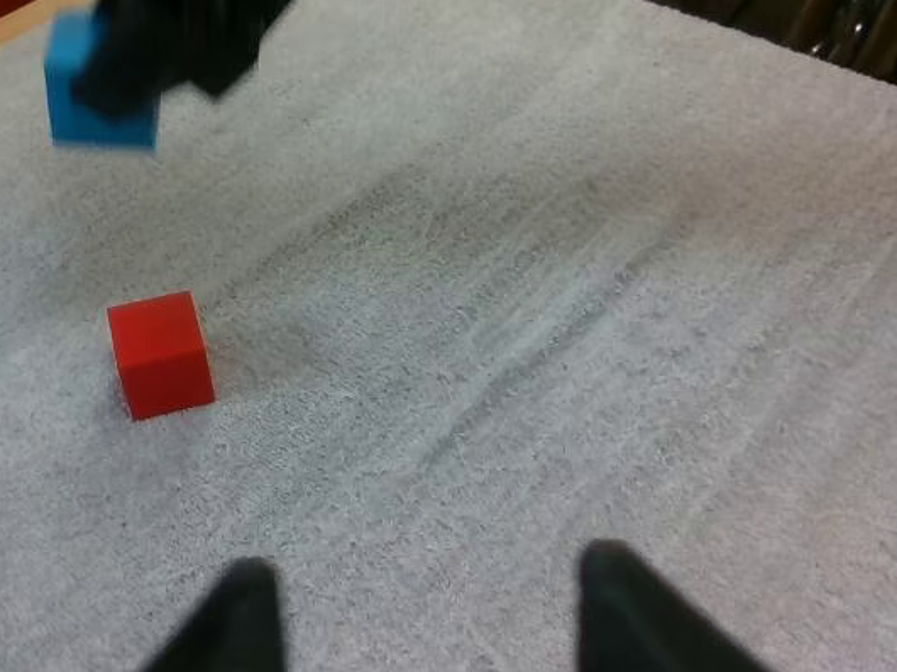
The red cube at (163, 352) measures 4.0 centimetres across.
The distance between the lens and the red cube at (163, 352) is 45.9 centimetres.
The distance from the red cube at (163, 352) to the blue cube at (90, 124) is 11.0 centimetres.
